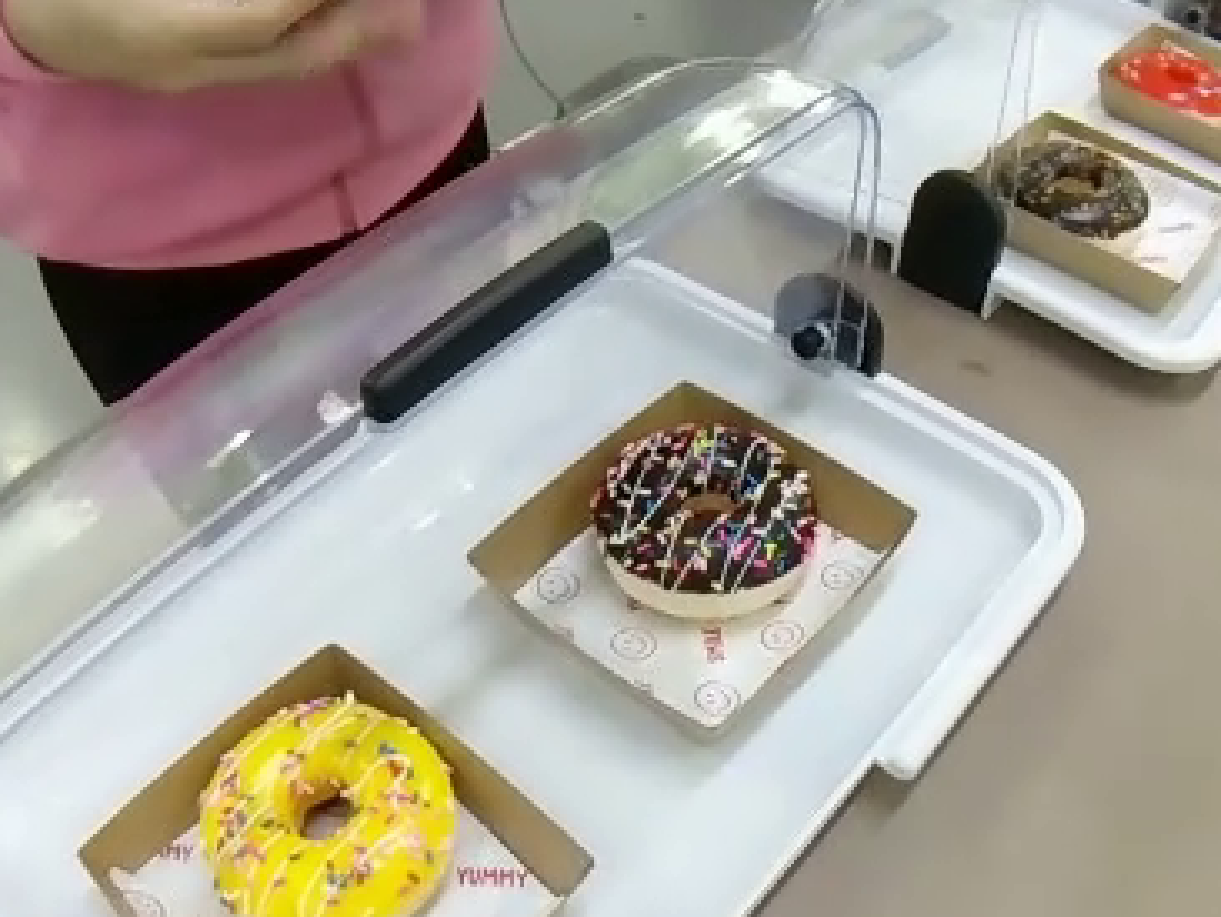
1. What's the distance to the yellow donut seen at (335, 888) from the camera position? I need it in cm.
Roughly 39.8 centimeters
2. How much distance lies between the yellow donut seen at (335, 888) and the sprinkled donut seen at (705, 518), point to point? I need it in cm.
Roughly 20.6 centimeters
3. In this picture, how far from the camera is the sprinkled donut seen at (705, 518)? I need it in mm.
Roughly 485 millimeters
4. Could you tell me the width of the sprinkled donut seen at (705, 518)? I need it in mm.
Roughly 90 millimeters
